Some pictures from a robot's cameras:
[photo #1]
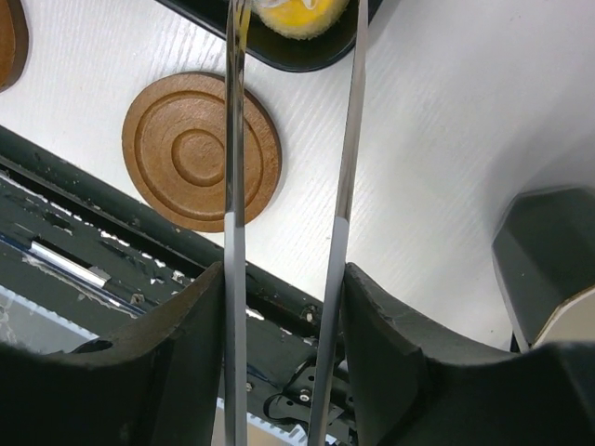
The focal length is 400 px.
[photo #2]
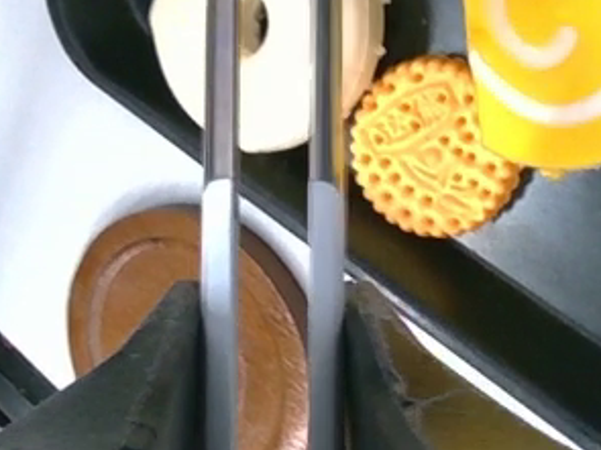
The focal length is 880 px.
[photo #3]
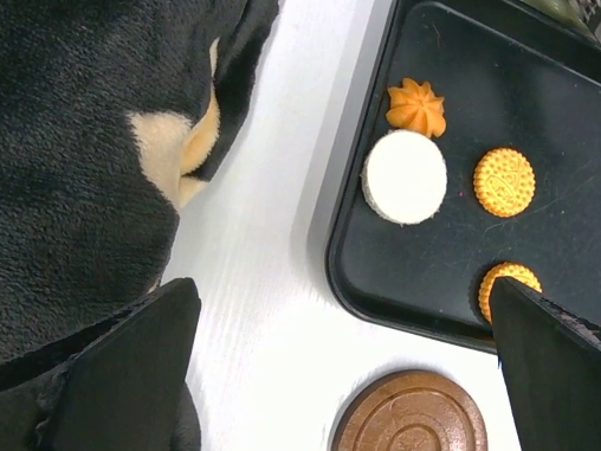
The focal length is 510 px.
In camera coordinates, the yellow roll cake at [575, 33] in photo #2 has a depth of 18.4 cm.
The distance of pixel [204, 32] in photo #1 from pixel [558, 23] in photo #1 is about 19.3 cm.
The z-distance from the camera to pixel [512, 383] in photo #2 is 22.1 cm.
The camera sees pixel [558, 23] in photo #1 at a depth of 21.0 cm.
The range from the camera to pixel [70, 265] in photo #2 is 34.0 cm.
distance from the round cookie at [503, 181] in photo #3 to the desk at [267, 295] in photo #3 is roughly 18.0 cm
